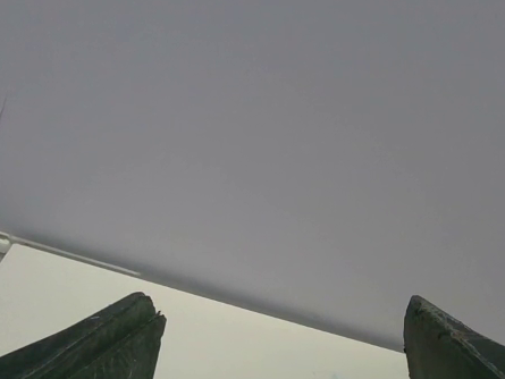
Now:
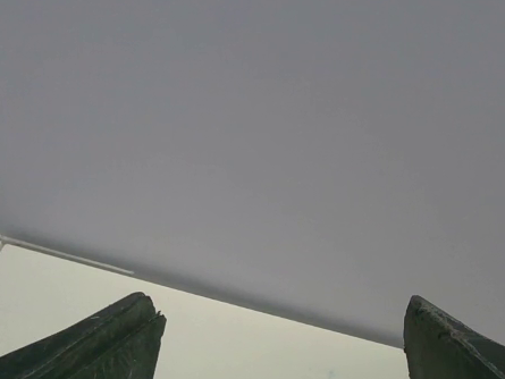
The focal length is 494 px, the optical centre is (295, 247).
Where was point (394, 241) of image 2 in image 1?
[398, 245]
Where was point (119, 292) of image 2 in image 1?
[121, 292]
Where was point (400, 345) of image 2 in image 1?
[401, 347]
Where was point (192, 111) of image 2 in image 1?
[199, 114]
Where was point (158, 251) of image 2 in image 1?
[163, 252]
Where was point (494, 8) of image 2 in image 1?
[500, 14]
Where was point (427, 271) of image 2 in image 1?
[431, 276]
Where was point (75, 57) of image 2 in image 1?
[85, 59]
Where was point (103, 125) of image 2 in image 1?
[111, 127]
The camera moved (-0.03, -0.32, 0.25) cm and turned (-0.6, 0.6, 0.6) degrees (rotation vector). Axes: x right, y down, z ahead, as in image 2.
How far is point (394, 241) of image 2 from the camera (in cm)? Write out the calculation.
Match in image 1: (398, 245)
Lens distortion: small
With the camera's turn undone = (398, 245) rotated by (0.6, -0.6, -0.6) degrees = (393, 239)
Parallax in y = 239 − 241 = -2 px, too small to triangulate
Estimated depth ≈ 60.6 cm
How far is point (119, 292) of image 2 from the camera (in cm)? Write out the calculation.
Match in image 1: (121, 292)
Lens distortion: small
With the camera's turn undone = (121, 292) rotated by (0.6, -0.6, -0.6) degrees = (116, 289)
Parallax in x = 116 − 119 = -3 px, too small to triangulate
Estimated depth ≈ 60.5 cm
